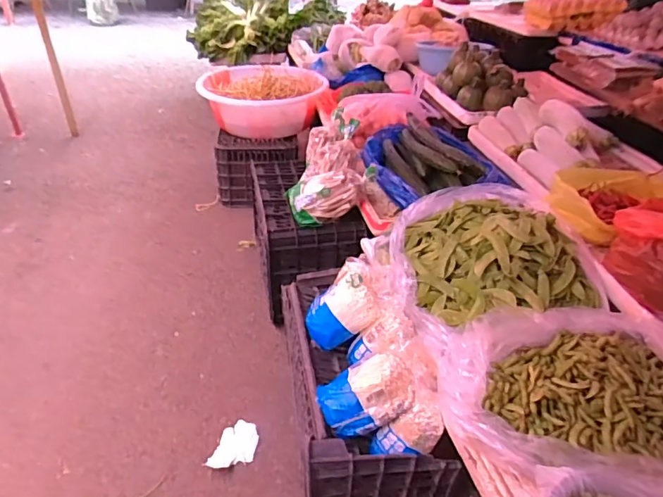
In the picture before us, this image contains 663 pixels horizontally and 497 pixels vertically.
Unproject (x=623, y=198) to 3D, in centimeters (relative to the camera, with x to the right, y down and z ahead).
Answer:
(66.4, -11.5, 110.7)

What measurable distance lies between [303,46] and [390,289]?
81.05 inches

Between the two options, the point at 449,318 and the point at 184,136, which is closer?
the point at 449,318

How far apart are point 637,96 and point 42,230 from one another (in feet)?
6.52

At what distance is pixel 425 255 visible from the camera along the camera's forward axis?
1.03 meters

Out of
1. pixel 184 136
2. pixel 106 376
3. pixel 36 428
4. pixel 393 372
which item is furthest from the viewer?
pixel 184 136

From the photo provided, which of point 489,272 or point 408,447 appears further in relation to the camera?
point 489,272

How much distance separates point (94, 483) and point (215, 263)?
2.620 feet

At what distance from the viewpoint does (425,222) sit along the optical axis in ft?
3.60

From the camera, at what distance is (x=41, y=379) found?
123.2 centimetres

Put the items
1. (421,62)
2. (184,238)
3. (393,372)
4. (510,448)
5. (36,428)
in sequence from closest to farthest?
(510,448)
(393,372)
(36,428)
(184,238)
(421,62)

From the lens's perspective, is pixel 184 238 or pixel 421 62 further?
pixel 421 62

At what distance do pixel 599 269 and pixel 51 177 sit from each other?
2.17 meters

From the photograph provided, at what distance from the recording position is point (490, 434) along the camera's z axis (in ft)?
2.22

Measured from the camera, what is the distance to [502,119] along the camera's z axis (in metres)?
1.50

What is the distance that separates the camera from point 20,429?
1.14 metres

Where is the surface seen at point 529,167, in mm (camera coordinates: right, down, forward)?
(536, -220, 1318)

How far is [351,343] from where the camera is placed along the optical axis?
0.94 m

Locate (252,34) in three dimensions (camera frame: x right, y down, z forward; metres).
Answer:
(-0.438, -1.187, 2.700)

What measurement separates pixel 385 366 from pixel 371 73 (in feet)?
5.03

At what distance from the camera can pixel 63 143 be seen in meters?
2.43

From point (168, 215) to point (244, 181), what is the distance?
360 millimetres

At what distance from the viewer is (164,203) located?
2040mm
